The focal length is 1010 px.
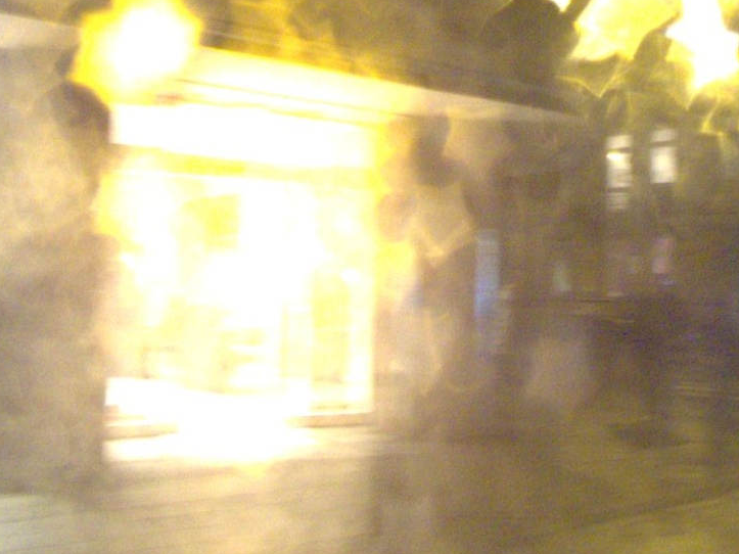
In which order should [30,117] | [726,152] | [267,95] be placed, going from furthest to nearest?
[726,152]
[267,95]
[30,117]

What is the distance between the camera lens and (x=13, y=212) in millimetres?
7255

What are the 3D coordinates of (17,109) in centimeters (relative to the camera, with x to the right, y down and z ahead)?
(-258, -118, 725)

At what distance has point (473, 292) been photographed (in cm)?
1004

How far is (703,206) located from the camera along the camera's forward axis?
3328cm

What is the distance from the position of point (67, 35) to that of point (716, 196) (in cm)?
2932

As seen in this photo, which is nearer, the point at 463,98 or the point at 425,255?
the point at 463,98

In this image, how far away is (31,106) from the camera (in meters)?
7.23

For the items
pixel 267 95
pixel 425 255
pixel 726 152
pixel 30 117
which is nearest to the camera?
pixel 30 117

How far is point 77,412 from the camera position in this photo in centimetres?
754

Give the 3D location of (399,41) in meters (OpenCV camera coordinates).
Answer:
(0.27, -2.16, 9.58)

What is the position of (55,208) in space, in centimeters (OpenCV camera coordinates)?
(-235, -50, 745)

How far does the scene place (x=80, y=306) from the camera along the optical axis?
24.8 feet

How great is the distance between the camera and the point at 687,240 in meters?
33.7

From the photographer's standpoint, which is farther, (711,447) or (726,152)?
(726,152)

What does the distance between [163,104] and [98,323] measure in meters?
2.04

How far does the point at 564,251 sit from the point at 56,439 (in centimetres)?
3218

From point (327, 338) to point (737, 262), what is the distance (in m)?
25.8

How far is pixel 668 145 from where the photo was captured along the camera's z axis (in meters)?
34.2

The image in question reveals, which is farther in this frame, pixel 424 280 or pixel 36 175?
pixel 424 280

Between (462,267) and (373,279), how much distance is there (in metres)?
0.89

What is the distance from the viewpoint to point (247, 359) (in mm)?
12749

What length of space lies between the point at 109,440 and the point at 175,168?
2386 millimetres
